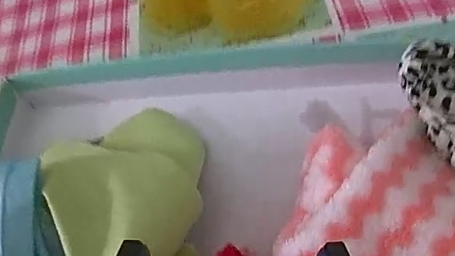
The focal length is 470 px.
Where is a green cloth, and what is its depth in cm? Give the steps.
Pixel: (125, 185)
Edges: (64, 253), (202, 204)
Size in pixels = √((202 − 64)² + (253 − 204)²) = 146 px
True size ≈ 5.8 cm
Distance = focal length × true size / size in pixels = 470 × 5.8 / 146 = 18.7 cm
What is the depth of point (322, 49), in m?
0.21
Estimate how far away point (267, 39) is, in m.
0.26
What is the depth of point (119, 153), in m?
0.19
